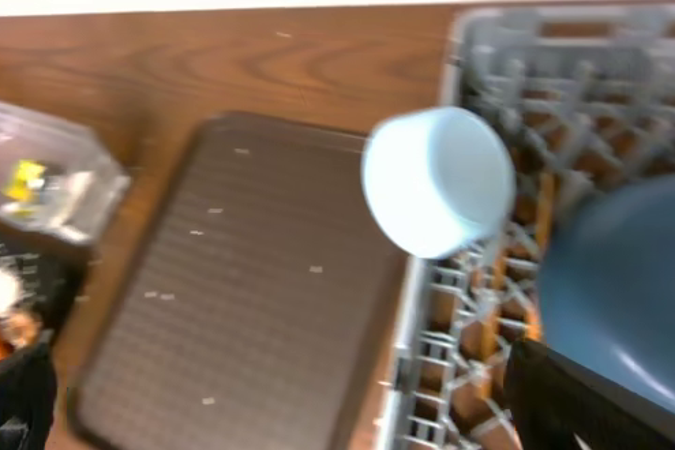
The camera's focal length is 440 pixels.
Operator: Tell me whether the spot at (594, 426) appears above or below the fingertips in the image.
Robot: below
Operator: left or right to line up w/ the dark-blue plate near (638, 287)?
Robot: right
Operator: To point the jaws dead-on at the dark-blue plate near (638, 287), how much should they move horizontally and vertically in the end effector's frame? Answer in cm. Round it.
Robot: right by 23 and down by 9
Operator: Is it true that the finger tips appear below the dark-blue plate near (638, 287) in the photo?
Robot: yes
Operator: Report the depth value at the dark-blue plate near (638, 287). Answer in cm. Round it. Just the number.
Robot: 28
